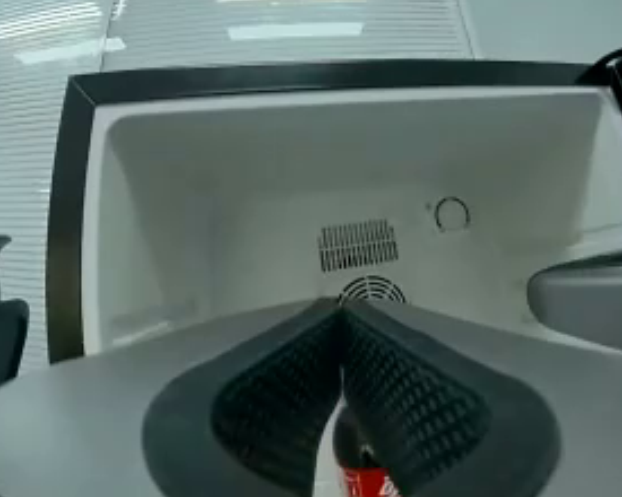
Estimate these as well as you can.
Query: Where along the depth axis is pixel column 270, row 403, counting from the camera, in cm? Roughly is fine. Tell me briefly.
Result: Estimated at 9 cm.
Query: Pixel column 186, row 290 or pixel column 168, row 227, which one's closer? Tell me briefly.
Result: The nearer one is pixel column 168, row 227.
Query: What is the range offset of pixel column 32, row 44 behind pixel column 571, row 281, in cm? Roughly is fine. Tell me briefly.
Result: That's about 64 cm.
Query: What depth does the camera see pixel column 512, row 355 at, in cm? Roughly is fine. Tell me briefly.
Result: Looks like 7 cm.
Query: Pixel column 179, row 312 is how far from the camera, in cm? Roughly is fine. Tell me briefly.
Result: Around 28 cm.
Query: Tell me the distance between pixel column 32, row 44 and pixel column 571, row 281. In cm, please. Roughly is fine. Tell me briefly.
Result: That's roughly 130 cm.
